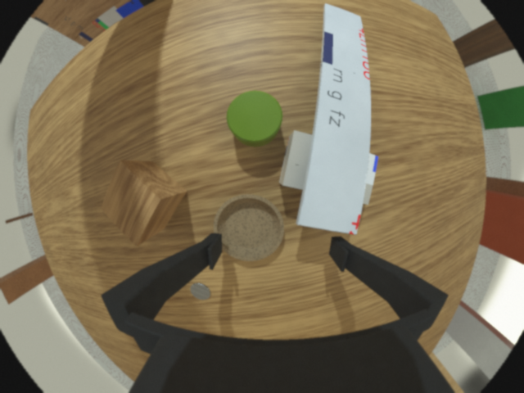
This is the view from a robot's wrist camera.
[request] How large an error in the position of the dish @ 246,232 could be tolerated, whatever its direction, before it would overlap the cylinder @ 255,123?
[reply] 3.8 cm
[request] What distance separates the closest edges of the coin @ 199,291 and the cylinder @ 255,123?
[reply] 14.2 cm
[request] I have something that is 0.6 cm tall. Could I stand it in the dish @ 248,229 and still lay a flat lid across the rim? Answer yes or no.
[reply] Yes
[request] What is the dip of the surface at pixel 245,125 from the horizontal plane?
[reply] 0 deg
